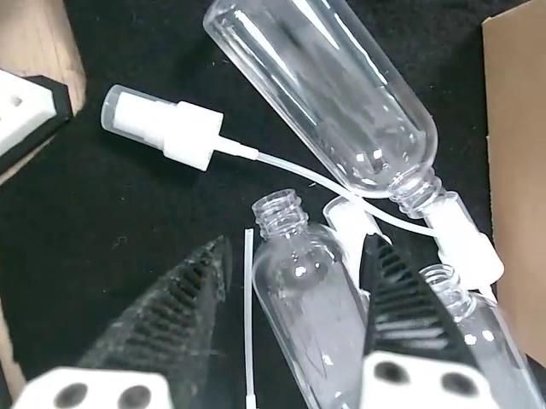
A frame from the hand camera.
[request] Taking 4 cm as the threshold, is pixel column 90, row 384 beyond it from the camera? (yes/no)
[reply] Yes
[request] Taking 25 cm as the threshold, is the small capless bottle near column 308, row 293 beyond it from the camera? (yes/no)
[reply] No
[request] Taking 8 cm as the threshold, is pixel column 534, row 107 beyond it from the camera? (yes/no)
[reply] Yes
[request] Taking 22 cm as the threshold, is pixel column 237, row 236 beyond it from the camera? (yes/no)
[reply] No
